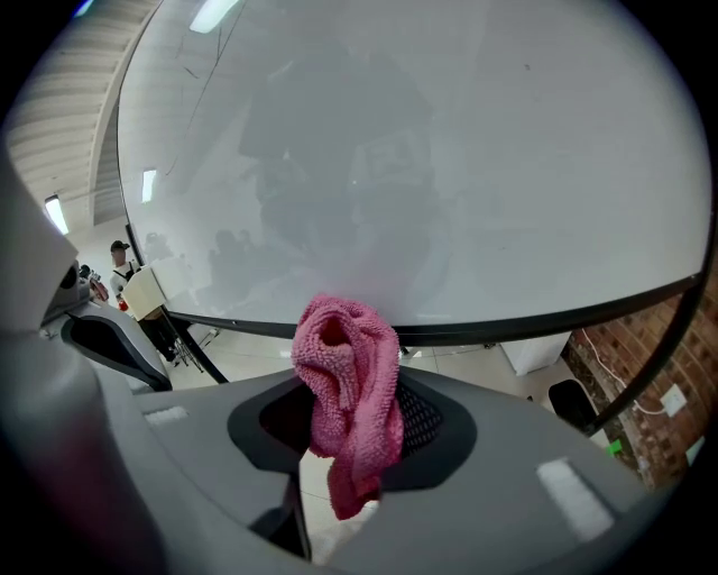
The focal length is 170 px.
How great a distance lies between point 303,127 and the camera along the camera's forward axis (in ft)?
0.27

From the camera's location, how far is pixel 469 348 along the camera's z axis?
3.016ft

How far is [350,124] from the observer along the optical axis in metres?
0.08

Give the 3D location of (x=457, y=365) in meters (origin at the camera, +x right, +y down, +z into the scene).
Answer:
(0.589, 0.481, 0.859)

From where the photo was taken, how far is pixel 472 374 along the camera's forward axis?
2.536ft

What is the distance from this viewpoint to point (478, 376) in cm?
74.8

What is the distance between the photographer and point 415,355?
1024 millimetres

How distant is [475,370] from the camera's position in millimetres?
789

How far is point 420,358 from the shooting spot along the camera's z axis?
0.99 metres

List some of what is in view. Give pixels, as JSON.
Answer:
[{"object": "pink cloth", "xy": [348, 382]}]
